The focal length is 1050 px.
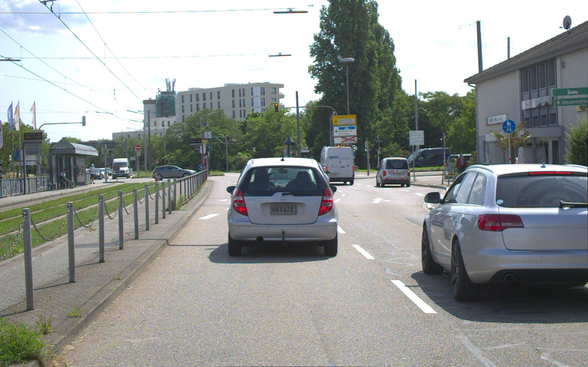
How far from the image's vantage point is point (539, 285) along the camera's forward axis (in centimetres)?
983

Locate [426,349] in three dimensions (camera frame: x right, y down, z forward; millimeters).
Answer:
(1072, 1348, 8368)

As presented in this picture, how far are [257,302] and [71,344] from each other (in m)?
3.14

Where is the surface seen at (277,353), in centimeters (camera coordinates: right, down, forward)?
(-12, 136, 825)

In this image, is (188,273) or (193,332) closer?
(193,332)

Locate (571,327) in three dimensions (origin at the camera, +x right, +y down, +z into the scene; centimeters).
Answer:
(258, 136, 969)

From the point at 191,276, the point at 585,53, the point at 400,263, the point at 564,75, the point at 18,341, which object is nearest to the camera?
the point at 18,341

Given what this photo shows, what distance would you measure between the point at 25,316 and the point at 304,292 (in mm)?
3694

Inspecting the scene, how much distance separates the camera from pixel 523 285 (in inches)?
392

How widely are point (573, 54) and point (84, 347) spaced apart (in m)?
48.0

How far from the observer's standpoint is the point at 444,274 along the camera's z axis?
43.8 ft

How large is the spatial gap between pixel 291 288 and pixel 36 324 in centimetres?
465

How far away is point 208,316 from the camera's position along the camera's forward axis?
10.2 metres

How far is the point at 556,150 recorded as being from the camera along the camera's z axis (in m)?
55.4

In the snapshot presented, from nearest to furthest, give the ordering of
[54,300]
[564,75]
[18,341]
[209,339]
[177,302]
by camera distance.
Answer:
[18,341] → [209,339] → [54,300] → [177,302] → [564,75]

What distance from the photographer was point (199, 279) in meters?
13.2

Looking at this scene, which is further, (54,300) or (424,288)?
(424,288)

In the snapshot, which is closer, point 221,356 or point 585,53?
point 221,356

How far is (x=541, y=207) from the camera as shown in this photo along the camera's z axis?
991 cm

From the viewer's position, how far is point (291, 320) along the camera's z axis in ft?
32.6

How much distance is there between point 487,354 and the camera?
325 inches

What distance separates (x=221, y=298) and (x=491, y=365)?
443 centimetres

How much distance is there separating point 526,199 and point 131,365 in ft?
14.0
